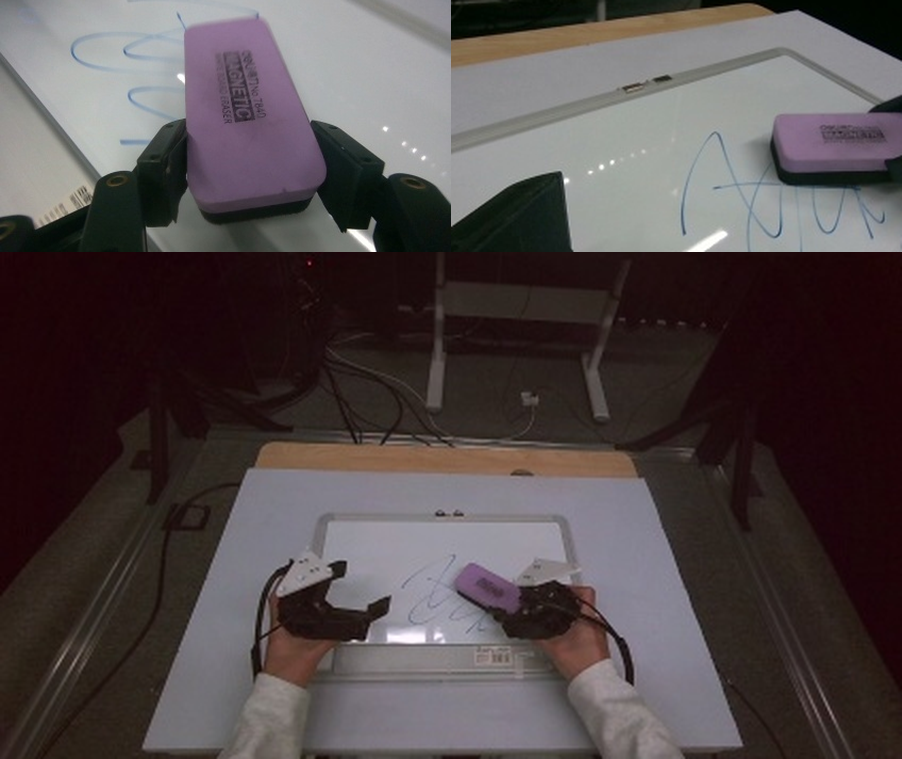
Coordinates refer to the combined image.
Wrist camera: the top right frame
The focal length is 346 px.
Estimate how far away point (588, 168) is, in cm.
23.2
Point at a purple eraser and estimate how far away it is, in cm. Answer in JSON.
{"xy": [847, 144], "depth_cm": 24.6}
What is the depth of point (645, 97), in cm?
30.6
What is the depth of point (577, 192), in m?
0.216
